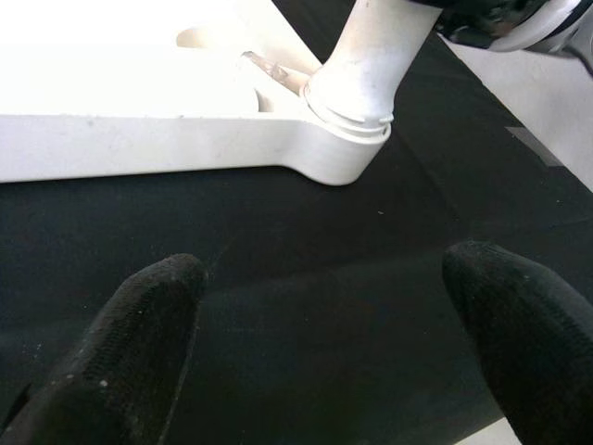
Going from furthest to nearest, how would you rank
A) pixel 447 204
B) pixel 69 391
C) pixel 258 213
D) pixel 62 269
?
pixel 447 204 → pixel 258 213 → pixel 62 269 → pixel 69 391

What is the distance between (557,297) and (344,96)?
6.50 inches

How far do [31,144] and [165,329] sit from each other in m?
0.140

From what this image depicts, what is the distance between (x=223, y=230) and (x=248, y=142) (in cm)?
5.3

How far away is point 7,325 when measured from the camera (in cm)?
14.6

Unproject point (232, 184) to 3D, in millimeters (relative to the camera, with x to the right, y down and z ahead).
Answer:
(-42, -23, 228)

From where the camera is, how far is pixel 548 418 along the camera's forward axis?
0.065 metres

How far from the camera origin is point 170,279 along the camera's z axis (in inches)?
3.22

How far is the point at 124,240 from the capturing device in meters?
0.182

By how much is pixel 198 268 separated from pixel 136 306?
0.080 ft

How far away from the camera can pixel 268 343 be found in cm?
18.1

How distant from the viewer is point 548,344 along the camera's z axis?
6.5 cm

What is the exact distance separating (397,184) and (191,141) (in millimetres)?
162

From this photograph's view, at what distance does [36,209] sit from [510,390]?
19.8 centimetres

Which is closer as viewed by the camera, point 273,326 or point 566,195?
point 273,326

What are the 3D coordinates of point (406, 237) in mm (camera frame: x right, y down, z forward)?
(72, 10, 259)

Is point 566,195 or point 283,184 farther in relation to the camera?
point 566,195

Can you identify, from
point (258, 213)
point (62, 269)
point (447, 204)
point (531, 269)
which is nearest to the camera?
point (531, 269)

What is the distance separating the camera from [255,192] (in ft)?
0.759

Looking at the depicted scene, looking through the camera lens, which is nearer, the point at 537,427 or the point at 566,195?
the point at 537,427

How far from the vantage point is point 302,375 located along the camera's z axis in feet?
0.586

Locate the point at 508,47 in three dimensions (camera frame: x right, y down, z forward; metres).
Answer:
(0.104, -0.088, 0.189)

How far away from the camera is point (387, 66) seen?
199mm
